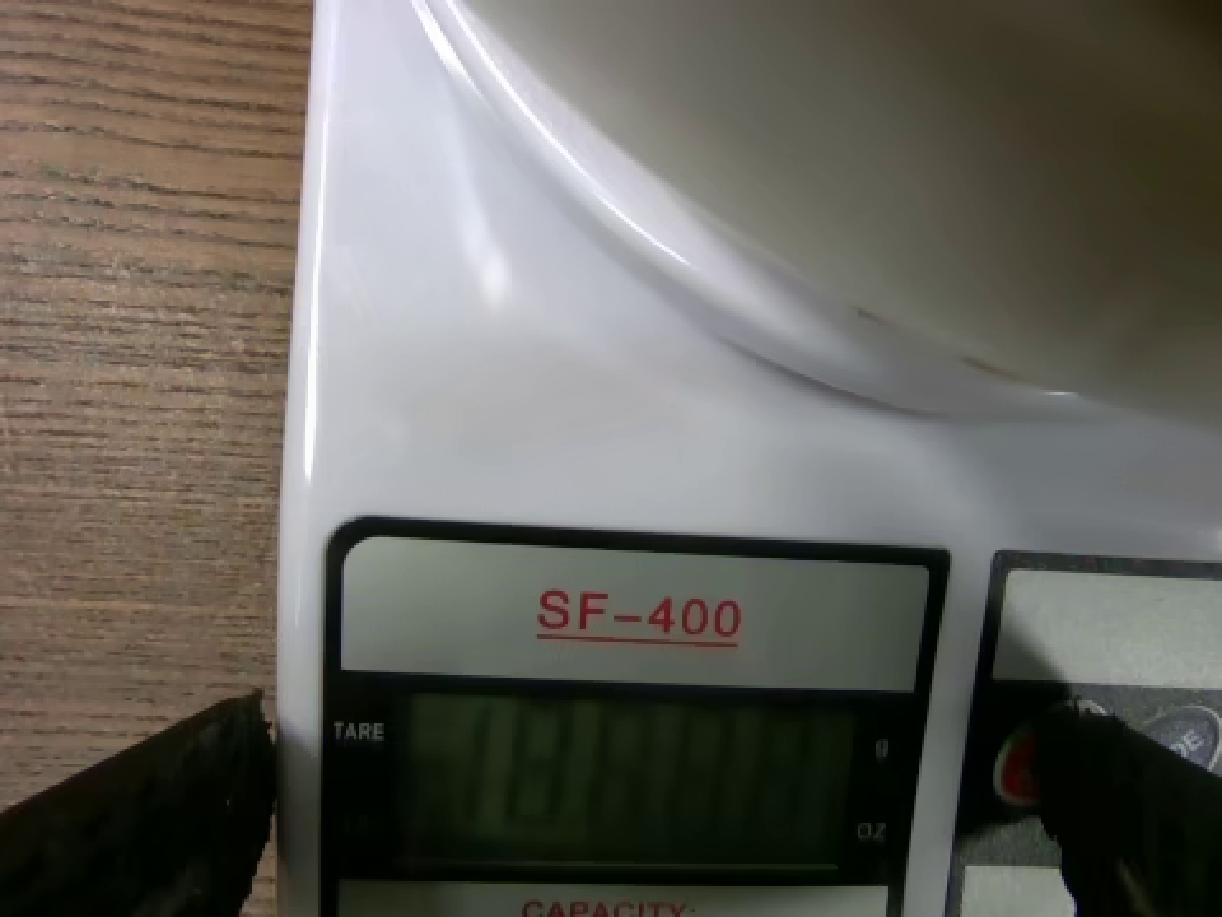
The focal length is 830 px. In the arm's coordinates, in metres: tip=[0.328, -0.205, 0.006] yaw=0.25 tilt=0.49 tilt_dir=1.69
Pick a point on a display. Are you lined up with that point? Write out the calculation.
Display: pixel (627, 767)
Going straight down, the gripper lands at: (668, 753)
Offset right in the picture: about -0.004 m
Offset up in the picture: about -0.001 m
Picture right, in the arm's axes = (cos(yaw), sin(yaw)) = (cos(0.25), sin(0.25)) = (0.969, 0.247)
Picture up, in the arm's axes = (-sin(yaw), cos(yaw)) = (-0.247, 0.969)
Move = offset right * picture right + offset up * picture up = -0.004 * (0.969, 0.247) + (-0.001) * (-0.247, 0.969) = (-0.004, -0.002) m
Target = tip + move = (0.328, -0.205) + (-0.004, -0.002) = (0.324, -0.207) m
Length of the move = sqrt((-0.004)^2 + (-0.002)^2) = 0.004 m
Lined up (within 0.02 m)? 0.004 < 0.02, so yes
